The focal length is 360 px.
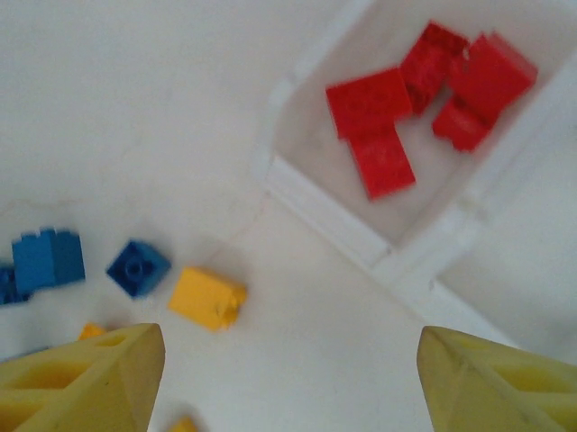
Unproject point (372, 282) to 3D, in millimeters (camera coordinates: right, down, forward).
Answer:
(61, 47, 250)

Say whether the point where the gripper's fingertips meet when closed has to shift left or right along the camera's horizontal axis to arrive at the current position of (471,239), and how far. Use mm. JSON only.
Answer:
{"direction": "right", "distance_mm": 89}

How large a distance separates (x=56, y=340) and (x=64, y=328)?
11 millimetres

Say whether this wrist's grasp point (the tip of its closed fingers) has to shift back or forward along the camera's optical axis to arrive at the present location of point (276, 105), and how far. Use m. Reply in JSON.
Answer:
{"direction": "forward", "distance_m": 0.104}

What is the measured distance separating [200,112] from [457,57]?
0.630 feet

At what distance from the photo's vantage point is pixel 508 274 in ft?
0.775

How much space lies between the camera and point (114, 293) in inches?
10.89

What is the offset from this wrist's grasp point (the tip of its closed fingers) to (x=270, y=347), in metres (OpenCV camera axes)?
(-0.013, 0.061, 0.161)

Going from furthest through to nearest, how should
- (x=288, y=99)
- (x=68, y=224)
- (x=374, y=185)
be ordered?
1. (x=68, y=224)
2. (x=374, y=185)
3. (x=288, y=99)

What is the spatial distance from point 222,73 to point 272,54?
4.3cm

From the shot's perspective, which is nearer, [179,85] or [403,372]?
[403,372]

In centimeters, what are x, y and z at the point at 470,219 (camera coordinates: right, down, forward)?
(8.9, 0.2, 17.2)

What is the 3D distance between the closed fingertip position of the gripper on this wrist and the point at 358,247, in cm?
13.1

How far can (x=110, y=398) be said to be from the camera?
0.225ft

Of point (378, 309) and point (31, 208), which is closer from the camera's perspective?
point (378, 309)

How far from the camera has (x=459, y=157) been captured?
24.8 centimetres

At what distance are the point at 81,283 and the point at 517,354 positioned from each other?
0.979ft

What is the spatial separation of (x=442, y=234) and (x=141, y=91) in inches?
10.16

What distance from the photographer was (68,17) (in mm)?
313

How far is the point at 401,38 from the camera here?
0.266m

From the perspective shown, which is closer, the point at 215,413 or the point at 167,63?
the point at 215,413

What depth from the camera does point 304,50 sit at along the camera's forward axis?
10.92 inches

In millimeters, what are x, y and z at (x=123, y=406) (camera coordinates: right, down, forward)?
(-34, 40, 74)

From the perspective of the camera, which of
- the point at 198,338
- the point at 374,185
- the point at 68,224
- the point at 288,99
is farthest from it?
the point at 68,224

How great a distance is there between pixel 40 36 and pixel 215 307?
294 millimetres

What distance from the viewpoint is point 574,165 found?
23.7cm

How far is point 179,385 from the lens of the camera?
261mm
